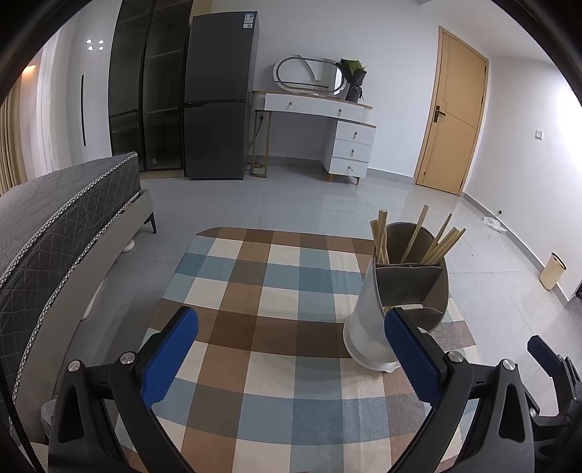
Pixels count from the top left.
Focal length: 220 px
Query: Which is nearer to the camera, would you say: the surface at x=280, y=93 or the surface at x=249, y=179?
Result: The surface at x=280, y=93.
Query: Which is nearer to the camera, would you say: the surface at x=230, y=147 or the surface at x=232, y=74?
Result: The surface at x=232, y=74.
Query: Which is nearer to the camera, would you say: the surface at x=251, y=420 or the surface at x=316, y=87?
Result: The surface at x=251, y=420.
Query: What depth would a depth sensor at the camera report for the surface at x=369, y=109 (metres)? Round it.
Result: Approximately 1.4 m.
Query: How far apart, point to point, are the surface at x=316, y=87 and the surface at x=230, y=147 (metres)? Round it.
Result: Approximately 1.0 m.
